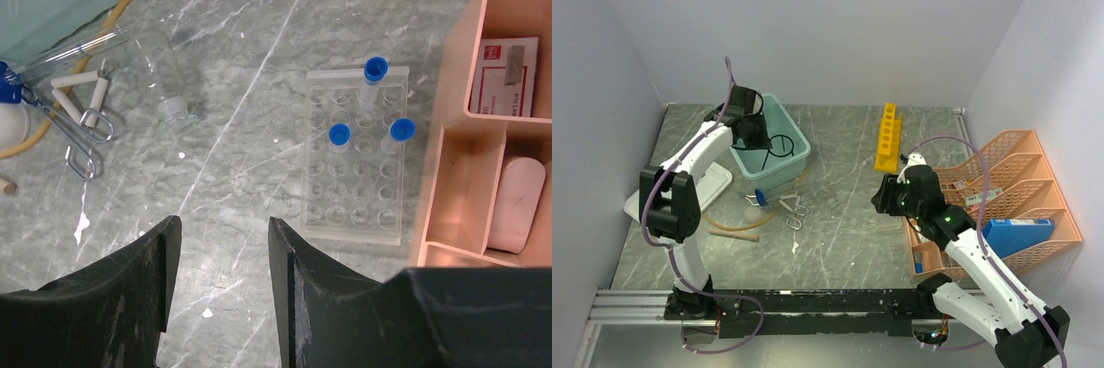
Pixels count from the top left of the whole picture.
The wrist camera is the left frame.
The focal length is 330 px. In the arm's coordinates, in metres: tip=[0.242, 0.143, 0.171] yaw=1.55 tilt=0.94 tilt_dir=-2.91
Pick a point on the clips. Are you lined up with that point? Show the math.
Clips: at (46, 109)
Going straight down, the gripper lands at: (290, 208)
Gap right in the picture: about -0.290 m
Gap up in the picture: about 0.112 m
Picture right, in the arm's axes = (cos(yaw), sin(yaw)) = (cos(1.55), sin(1.55)) = (0.021, 1.000)
Picture up, in the arm's axes = (-sin(yaw), cos(yaw)) = (-1.000, 0.021)
Move = gap right * picture right + gap up * picture up = -0.290 * (0.021, 1.000) + 0.112 * (-1.000, 0.021) = (-0.118, -0.288) m
Target = tip + move = (0.242, 0.143) + (-0.118, -0.288) = (0.124, -0.145) m
Length of the move = sqrt((-0.118)^2 + (-0.288)^2) = 0.311 m
Lined up (within 0.02 m)? 0.311 >= 0.02, so no
